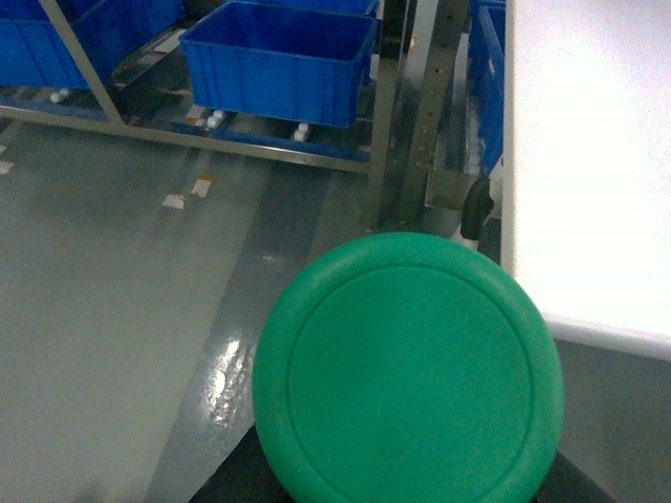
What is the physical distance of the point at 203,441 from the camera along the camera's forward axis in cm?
87.1

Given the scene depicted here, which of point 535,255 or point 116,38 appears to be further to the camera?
point 116,38

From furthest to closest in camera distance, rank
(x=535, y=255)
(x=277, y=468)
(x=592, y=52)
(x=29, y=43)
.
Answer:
(x=29, y=43)
(x=592, y=52)
(x=535, y=255)
(x=277, y=468)

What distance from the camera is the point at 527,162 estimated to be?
0.321 metres

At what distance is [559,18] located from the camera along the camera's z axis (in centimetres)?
43.7

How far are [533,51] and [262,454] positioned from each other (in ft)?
1.491

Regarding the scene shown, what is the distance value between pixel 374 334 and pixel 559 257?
0.253 m

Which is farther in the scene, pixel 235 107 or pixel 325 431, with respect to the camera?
pixel 235 107

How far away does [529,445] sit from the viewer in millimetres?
63

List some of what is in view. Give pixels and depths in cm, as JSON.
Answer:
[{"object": "green button", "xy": [408, 367], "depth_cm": 6.6}]

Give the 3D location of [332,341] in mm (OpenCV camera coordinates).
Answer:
(-2, 12, 65)

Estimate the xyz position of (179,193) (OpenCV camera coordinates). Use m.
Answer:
(-0.496, -0.209, 1.273)

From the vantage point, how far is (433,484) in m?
0.063

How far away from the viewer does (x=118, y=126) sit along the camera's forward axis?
1042mm

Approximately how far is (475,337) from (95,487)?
1005mm

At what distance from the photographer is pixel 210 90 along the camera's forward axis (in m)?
1.044

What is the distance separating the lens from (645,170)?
12.70 inches

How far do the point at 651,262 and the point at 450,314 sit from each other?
28.3 centimetres
